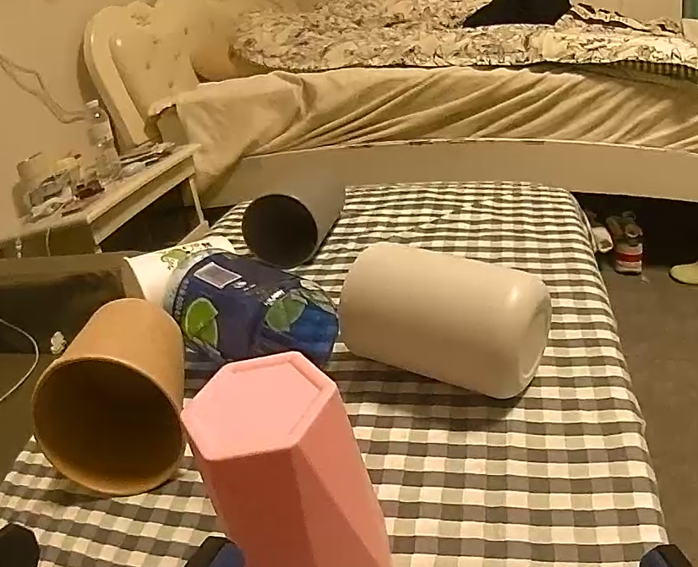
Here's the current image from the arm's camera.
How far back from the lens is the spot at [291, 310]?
281 millimetres.
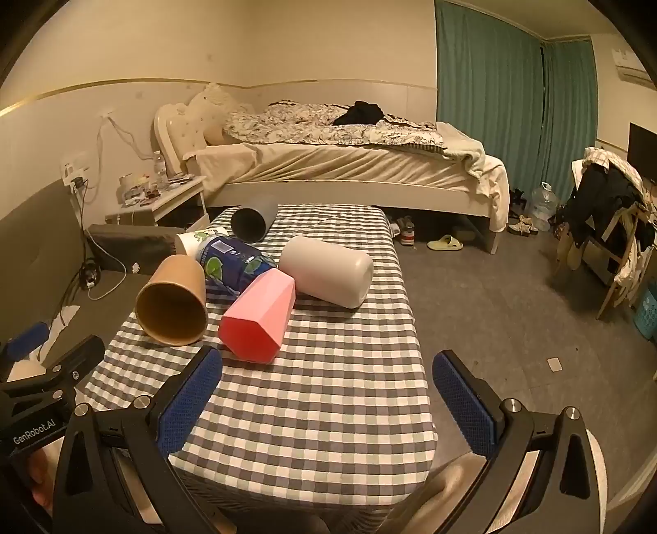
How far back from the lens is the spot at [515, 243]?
1533 millimetres.
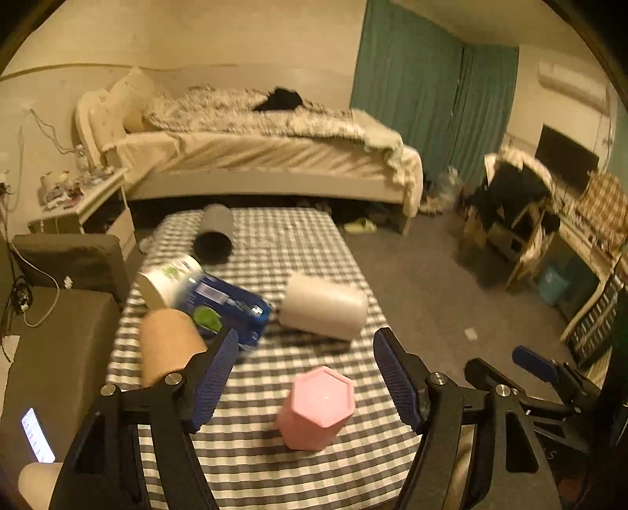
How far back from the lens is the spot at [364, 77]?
2084 millimetres.
